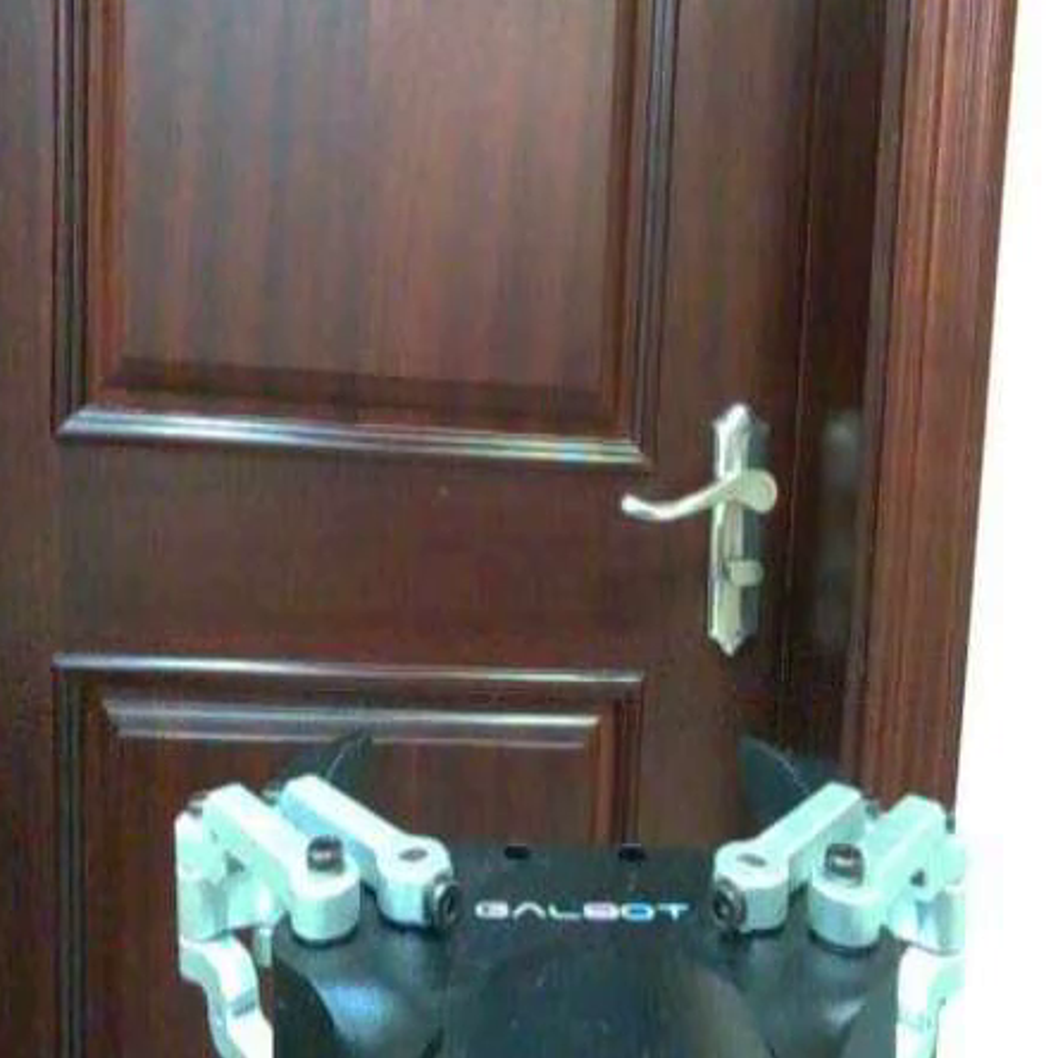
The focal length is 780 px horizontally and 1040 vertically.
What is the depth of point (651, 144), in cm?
62.7
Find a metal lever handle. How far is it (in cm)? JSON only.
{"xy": [754, 489], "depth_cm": 60.4}
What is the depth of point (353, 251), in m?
0.621
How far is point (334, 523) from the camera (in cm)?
63.1
